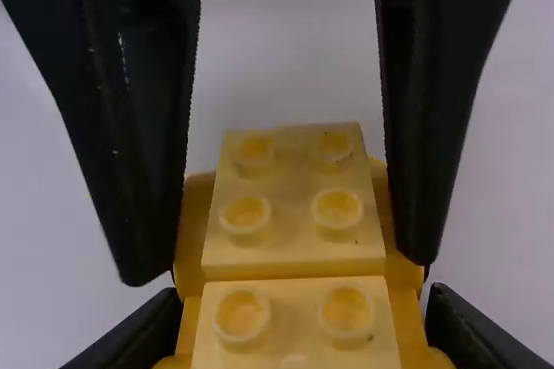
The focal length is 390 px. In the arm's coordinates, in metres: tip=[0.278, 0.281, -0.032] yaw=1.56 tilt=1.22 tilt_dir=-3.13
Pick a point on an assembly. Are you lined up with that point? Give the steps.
Assembly: at (292, 210)
Where the gripper would land, going straight down: (304, 308)
Offset right in the picture ~ 0.000 m
Offset up in the picture ~ 0.003 m
Picture right, in the arm's axes = (cos(yaw), sin(yaw)) = (cos(1.56), sin(1.56)) = (0.011, 1.000)
Picture up, in the arm's axes = (-sin(yaw), cos(yaw)) = (-1.000, 0.011)
Move = offset right * picture right + offset up * picture up = 0.000 * (0.011, 1.000) + 0.003 * (-1.000, 0.011) = (-0.003, 0.000) m
Goal = tip + move = (0.278, 0.281) + (-0.003, 0.000) = (0.275, 0.281) m
Distance to move = sqrt((-0.003)**2 + 0.000**2) = 0.003 m
Lined up (within 0.02 m)? 0.003 < 0.02, so yes
